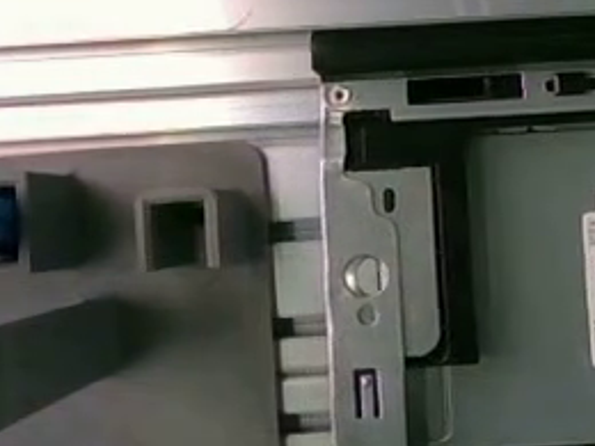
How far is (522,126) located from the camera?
21.1 cm

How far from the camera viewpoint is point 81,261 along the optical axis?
0.391m

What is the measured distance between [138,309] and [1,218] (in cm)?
6.9

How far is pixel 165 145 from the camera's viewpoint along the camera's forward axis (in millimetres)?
389

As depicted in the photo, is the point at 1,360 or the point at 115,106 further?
the point at 115,106

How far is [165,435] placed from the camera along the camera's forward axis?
1.270ft

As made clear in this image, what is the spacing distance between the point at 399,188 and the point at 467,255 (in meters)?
0.022

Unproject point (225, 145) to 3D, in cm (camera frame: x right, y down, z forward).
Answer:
(-2.9, -3.2, 38.3)

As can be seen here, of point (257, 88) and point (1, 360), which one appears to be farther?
point (257, 88)

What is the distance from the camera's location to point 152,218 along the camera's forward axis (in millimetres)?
348

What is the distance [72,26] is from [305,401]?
0.604ft

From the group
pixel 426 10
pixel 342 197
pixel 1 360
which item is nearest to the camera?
pixel 342 197

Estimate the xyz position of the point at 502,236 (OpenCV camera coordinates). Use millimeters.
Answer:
(49, 3, 214)

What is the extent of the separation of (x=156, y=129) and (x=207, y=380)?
0.106 metres

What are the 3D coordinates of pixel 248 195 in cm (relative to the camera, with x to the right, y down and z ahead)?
(-1.9, -1.2, 38.0)

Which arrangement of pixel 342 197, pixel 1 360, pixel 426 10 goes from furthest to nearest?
1. pixel 426 10
2. pixel 1 360
3. pixel 342 197

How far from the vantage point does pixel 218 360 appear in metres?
0.383

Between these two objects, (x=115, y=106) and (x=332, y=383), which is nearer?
(x=332, y=383)

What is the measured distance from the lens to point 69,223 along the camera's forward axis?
1.255 feet

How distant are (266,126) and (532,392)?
20.0 cm

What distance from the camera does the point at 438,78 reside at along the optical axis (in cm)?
20.7

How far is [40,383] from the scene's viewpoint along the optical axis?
316mm

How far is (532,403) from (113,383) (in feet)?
0.719
